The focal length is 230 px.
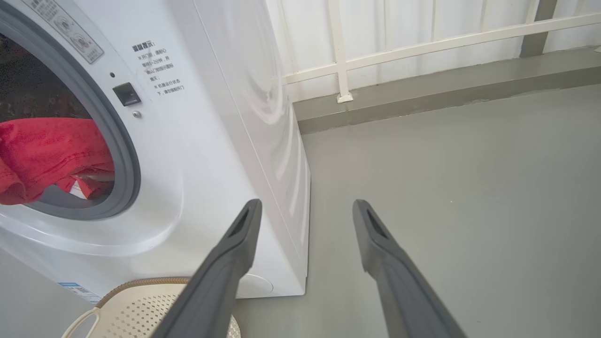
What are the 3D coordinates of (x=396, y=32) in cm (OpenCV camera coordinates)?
(39.9, -64.3, 92.5)

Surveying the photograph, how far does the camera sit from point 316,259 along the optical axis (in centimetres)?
55.0

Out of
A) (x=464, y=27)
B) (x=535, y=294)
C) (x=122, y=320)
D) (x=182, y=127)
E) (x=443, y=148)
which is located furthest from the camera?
(x=464, y=27)

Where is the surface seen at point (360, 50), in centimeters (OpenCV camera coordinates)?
(26.2, -59.6, 98.4)

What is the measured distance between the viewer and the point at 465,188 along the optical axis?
595mm

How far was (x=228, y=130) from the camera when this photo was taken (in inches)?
9.61

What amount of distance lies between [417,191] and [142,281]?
679 millimetres

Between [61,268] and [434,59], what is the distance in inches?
58.05

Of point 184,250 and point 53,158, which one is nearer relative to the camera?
point 53,158

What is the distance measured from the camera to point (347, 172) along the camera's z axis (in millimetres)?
778

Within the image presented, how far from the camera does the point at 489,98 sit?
886mm

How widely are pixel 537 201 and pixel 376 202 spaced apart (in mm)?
362

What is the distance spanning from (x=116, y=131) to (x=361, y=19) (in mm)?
998

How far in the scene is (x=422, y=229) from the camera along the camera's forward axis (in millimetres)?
539

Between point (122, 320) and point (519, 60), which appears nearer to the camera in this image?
point (122, 320)

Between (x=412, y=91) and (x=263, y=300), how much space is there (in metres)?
0.998

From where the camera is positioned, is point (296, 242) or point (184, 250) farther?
point (296, 242)

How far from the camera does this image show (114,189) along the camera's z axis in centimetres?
32.3

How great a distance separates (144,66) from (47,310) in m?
0.882

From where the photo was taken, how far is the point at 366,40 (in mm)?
954

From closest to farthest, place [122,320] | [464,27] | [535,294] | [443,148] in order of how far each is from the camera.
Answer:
1. [535,294]
2. [122,320]
3. [443,148]
4. [464,27]

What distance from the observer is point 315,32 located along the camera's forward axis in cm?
94.7

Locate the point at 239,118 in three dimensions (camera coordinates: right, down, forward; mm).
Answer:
(-71, -84, 272)
